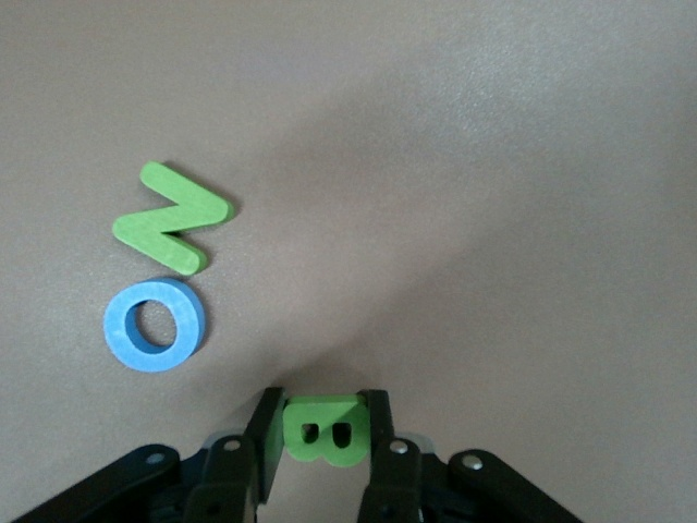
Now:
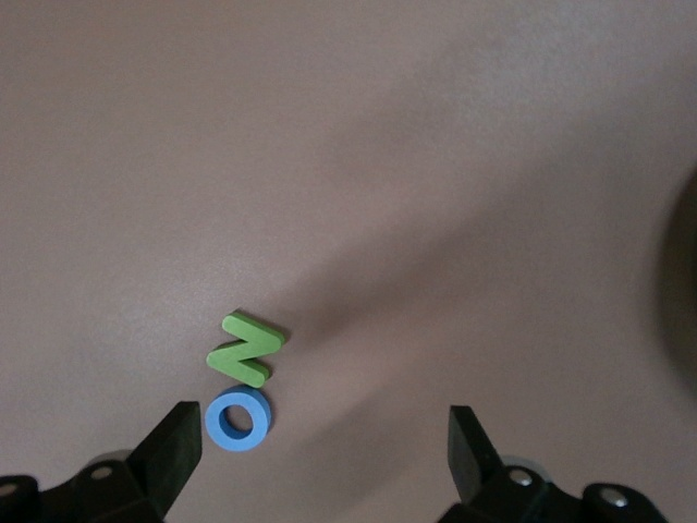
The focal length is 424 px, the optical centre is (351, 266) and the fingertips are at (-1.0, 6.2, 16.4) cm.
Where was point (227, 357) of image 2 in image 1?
[144, 226]
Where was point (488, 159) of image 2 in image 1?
out of view
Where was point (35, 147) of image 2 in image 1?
out of view
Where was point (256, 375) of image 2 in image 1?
[187, 256]
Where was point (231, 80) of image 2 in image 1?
out of view
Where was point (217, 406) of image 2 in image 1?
[124, 301]
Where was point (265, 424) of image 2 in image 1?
[194, 333]
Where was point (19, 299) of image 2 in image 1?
out of view
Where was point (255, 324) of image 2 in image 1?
[190, 179]
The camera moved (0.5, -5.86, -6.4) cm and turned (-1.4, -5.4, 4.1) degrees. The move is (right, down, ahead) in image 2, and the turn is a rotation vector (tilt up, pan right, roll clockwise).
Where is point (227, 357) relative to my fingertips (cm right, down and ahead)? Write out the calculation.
In image 1: (144, 226)
Lens distortion: small
Corrected for the turn = (144, 226) rotated by (1.4, 5.4, -4.1) degrees = (188, 230)
Parallax in y = 230 - 357 = -127 px
Pixels from centre = 230 - 266 = -36 px
Depth = (focal length * move down - pixels from centre * move ahead) / parallax = (424 * (-5.86) - (-36) * (-6.4)) / (-127) = (-2484.64 - 230.4) / (-127) = -2715.04 / (-127) = 21.4 cm
Right of the camera = (x - centre x) * depth / focal length = (227 - 351) * 21.4 / 424 = -6.3 cm
Down from the camera = (y - centre y) * depth / focal length = (357 - 266) * 21.4 / 424 = 4.6 cm
Offset = (right, down, depth) - fingertips = (-6.3, 4.6, 21.4) - (-1.0, 6.2, 16.4) = (-5.3, -1.6, 5.0) cm
Between the fingers? no
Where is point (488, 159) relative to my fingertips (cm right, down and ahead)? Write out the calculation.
In image 1: out of view, so can't triangulate
Estimated depth ~ 20.5 cm
Right of the camera = (x - centre x) * depth / focal length = (488 - 351) * 20.5 / 424 = 6.6 cm
Down from the camera = (y - centre y) * depth / focal length = (159 - 266) * 20.5 / 424 = -5.2 cm
Offset = (right, down, depth) - fingertips = (6.6, -5.2, 20.5) - (-1.0, 6.2, 16.4) = (7.6, -11.4, 4.1) cm
Between the fingers? no
